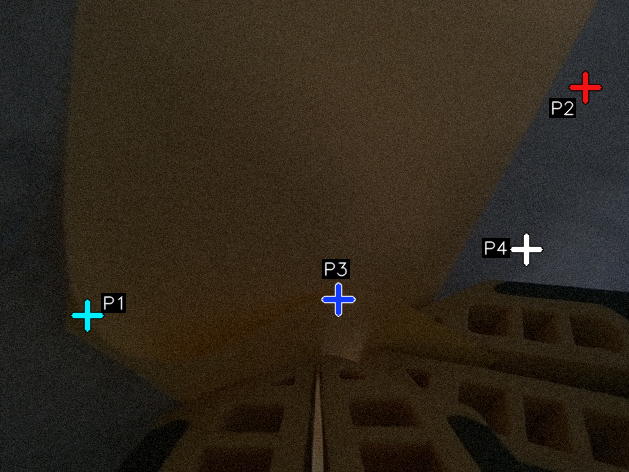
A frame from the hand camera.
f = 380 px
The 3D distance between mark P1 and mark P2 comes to 145 mm.
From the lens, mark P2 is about 118 mm away.
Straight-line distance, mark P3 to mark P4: 106 mm.
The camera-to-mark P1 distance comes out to 52 mm.
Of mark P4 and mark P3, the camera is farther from mark P4.
